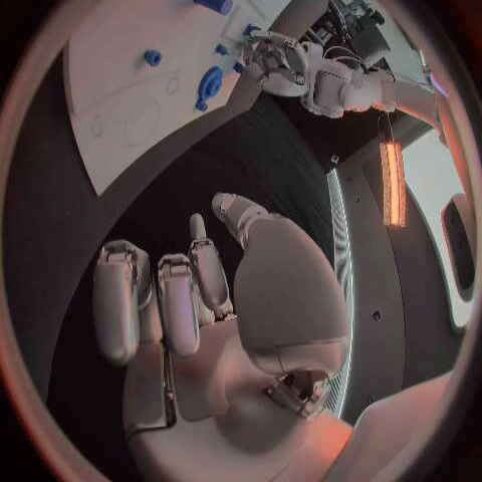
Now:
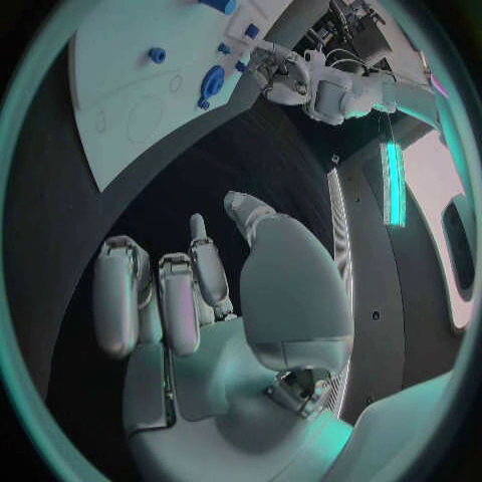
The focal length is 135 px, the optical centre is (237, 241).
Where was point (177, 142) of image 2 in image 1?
[175, 144]
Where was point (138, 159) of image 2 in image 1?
[136, 162]
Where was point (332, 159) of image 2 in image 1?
[332, 159]
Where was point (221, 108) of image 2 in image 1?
[220, 110]
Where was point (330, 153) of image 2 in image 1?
[330, 153]
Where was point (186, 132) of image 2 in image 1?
[184, 134]
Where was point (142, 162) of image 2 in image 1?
[140, 164]
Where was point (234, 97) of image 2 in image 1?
[233, 99]
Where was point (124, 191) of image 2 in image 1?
[122, 194]
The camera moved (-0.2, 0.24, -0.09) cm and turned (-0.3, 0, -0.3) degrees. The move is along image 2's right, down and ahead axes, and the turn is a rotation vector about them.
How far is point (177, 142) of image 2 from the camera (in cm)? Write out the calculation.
In image 1: (175, 144)
Lens distortion: too large to triangulate
Depth ≈ 27.3 cm
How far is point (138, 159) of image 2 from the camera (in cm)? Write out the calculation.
In image 1: (136, 162)
Lens distortion: too large to triangulate
Depth ≈ 18.2 cm
